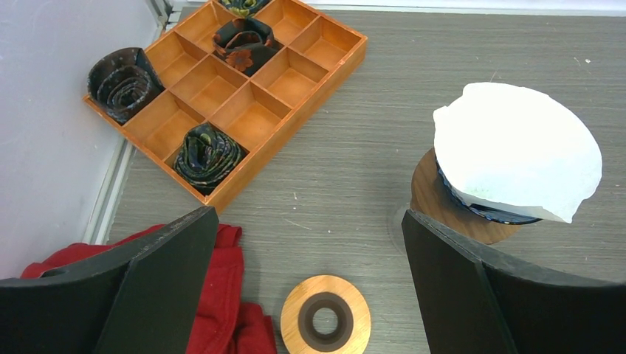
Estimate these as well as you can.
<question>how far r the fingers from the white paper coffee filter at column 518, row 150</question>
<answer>The gap is 157 mm.</answer>
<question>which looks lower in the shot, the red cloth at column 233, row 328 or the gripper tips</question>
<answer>In the shot, the red cloth at column 233, row 328 appears lower than the gripper tips.</answer>
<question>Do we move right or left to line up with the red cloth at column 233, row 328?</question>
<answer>That's left.</answer>
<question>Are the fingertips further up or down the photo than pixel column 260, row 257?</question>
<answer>The fingertips are further up in the photo.</answer>
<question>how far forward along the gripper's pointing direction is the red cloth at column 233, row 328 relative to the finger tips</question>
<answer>The red cloth at column 233, row 328: 11 mm.</answer>
